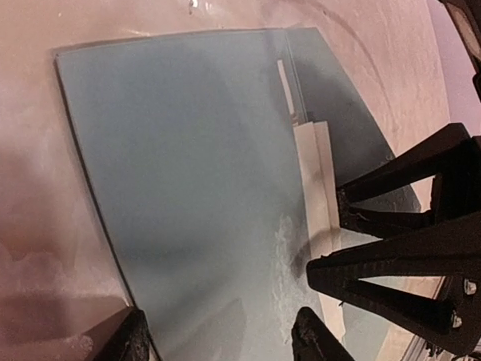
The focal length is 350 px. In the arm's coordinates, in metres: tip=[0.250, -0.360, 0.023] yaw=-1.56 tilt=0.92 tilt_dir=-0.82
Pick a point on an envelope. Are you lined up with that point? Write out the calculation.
Envelope: at (185, 179)
Where the gripper would land if lowered vertically: (183, 311)
Error right in the image ≈ 0.001 m
Error up in the image ≈ 0.043 m
Image right, in the arm's axes = (cos(yaw), sin(yaw)) = (cos(-1.56), sin(-1.56)) = (0.011, -1.000)
Image up, in the arm's axes = (-sin(yaw), cos(yaw)) = (1.000, 0.011)
Move = error right × image right + error up × image up = 0.001 × (0.011, -1.000) + 0.043 × (1.000, 0.011) = (0.043, -0.001) m
New position = tip + move = (0.250, -0.360) + (0.043, -0.001) = (0.293, -0.361) m
Length of the move = √(0.043² + (-0.001)²) = 0.043 m
Lined up (within 0.02 m)? 0.043 ≥ 0.02, so no
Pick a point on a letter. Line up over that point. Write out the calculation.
Letter: at (313, 159)
Where the gripper would land if lowered vertically: (183, 311)
Error right in the image ≈ 0.078 m
Error up in the image ≈ 0.052 m
Image right, in the arm's axes = (cos(yaw), sin(yaw)) = (cos(-1.56), sin(-1.56)) = (0.011, -1.000)
Image up, in the arm's axes = (-sin(yaw), cos(yaw)) = (1.000, 0.011)
Move = error right × image right + error up × image up = 0.078 × (0.011, -1.000) + 0.052 × (1.000, 0.011) = (0.053, -0.077) m
New position = tip + move = (0.250, -0.360) + (0.053, -0.077) = (0.303, -0.437) m
Length of the move = √(0.053² + (-0.077)²) = 0.093 m
Lined up before the move (within 0.02 m)? 0.093 ≥ 0.02, so no
